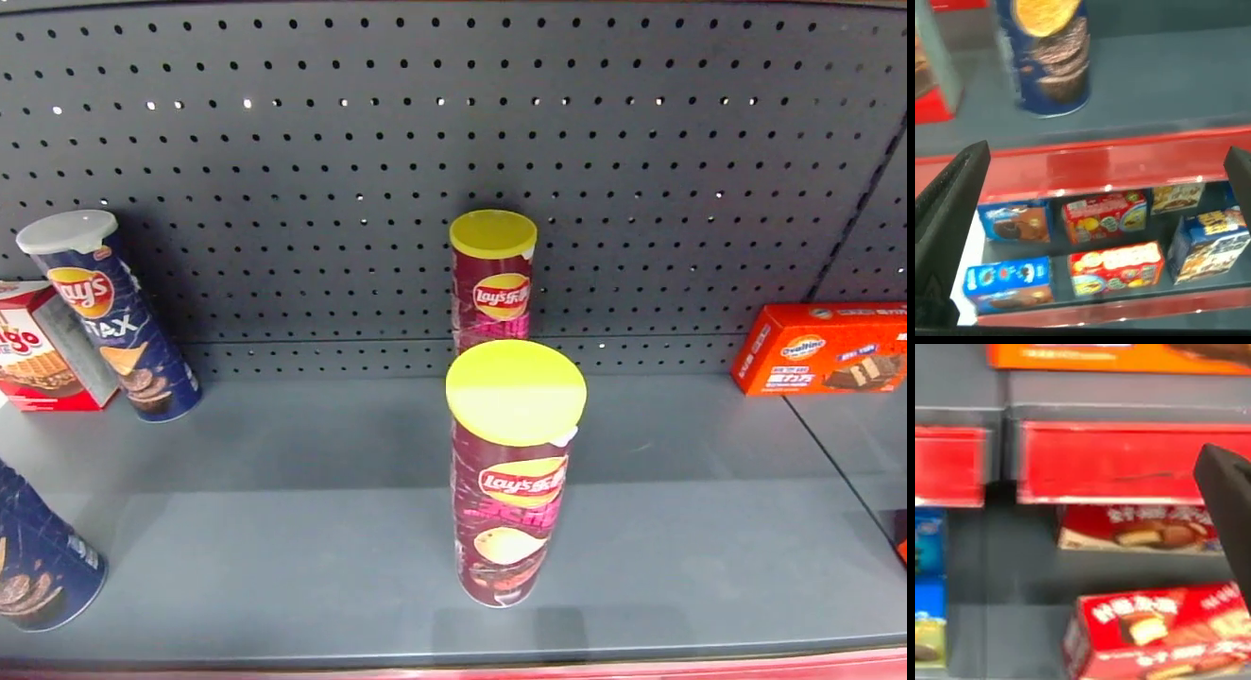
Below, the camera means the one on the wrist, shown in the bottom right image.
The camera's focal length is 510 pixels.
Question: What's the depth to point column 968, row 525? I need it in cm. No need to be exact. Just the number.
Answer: 67

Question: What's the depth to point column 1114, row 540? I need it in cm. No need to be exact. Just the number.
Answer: 67

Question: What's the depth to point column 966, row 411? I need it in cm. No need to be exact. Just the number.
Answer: 23

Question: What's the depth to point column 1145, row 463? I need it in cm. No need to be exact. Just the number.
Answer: 25

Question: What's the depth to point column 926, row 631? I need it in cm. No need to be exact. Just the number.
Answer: 48

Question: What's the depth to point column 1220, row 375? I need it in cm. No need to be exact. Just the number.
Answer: 26

